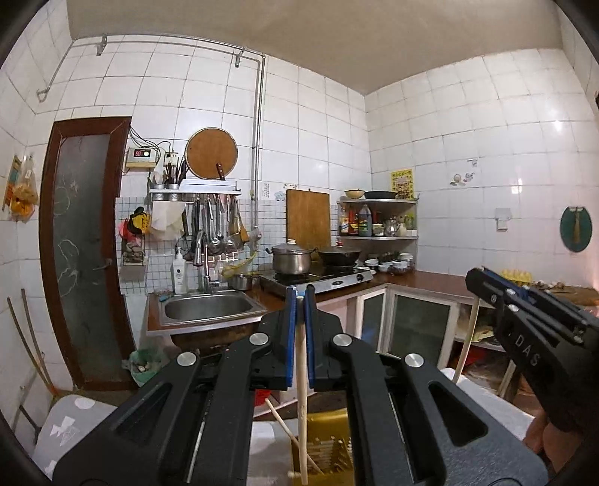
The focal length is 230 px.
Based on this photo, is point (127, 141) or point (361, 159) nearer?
point (127, 141)

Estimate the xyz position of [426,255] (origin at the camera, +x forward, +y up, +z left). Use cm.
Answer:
(184.6, -16.0, -113.6)

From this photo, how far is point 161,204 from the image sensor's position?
1.097m

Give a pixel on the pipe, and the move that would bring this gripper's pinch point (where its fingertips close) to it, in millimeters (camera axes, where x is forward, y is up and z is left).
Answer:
(258, 149), offset (1441, 677, 293)

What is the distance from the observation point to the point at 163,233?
1.123 meters

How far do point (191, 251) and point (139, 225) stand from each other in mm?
384

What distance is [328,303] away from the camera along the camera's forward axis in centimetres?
124.0

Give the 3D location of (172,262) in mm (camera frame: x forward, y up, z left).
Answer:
(1276, -150, 785)

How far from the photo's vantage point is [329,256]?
5.075 ft

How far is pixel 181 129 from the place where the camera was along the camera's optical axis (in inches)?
49.48

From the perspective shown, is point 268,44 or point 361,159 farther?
point 361,159

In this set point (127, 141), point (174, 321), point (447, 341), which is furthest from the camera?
point (447, 341)

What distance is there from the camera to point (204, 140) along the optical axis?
1340 mm

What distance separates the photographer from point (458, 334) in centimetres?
112.6

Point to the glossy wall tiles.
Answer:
(558, 126)

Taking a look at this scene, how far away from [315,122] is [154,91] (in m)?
1.376

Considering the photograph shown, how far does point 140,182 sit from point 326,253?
1292 millimetres

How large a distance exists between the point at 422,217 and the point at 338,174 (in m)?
0.863

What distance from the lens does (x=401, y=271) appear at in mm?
1773
